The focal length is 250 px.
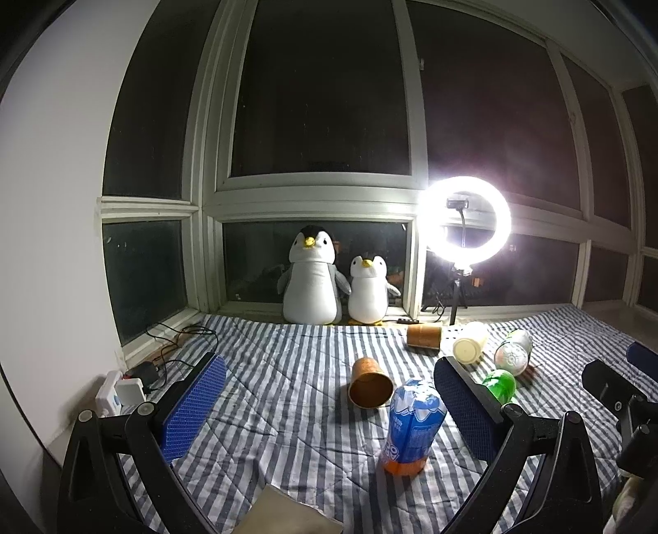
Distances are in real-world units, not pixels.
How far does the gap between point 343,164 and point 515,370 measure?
0.750m

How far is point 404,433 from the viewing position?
233 millimetres

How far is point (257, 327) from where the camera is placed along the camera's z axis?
688 mm

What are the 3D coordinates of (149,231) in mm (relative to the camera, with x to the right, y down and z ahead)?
(-523, -138, 586)

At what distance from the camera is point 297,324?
72.1 centimetres

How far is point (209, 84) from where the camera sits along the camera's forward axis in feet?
2.110

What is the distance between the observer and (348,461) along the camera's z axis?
27.7 centimetres

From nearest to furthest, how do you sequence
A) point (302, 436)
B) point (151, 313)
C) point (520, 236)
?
point (302, 436)
point (151, 313)
point (520, 236)

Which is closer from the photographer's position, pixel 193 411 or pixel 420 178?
pixel 193 411

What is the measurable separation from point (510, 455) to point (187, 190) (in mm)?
932

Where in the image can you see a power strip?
[108, 395]

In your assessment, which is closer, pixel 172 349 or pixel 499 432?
pixel 499 432

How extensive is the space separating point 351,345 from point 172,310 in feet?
1.938

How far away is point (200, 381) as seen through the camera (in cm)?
8.6

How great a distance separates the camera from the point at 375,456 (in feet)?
0.934

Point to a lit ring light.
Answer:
[466,217]

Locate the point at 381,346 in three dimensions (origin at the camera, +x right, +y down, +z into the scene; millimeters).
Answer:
(129, 169, 615)

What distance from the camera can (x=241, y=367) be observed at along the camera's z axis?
0.505 m

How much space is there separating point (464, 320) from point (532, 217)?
1.593 ft

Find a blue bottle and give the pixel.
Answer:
(411, 427)
